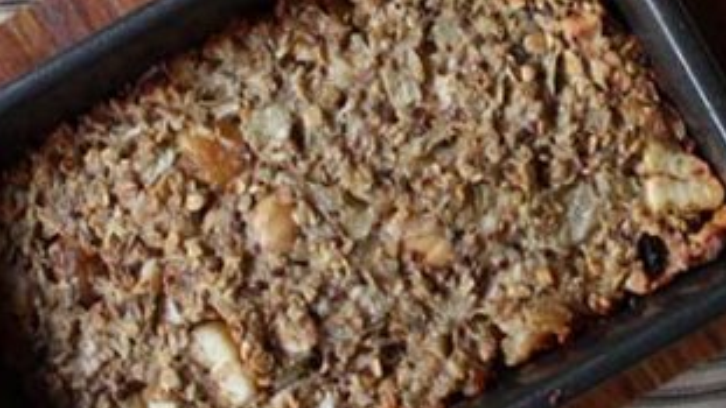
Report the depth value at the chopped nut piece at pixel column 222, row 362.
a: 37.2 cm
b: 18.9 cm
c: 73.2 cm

c

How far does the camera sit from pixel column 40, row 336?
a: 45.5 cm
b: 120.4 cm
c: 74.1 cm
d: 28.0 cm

c

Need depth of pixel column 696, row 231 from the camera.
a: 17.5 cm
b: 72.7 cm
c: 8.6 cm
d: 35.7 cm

b

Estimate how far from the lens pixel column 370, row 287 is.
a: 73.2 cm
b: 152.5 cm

a

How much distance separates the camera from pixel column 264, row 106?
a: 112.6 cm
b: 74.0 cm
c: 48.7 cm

b

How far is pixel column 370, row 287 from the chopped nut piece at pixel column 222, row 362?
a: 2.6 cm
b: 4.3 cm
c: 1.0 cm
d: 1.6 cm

b

